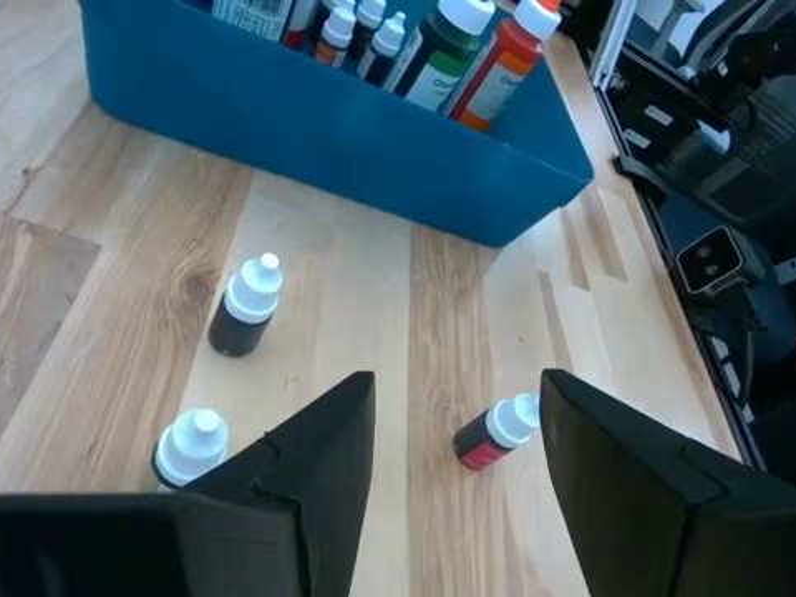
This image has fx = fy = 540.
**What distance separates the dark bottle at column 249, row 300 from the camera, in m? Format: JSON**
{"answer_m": 0.185}

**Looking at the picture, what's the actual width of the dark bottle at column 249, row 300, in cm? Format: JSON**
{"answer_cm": 1.8}

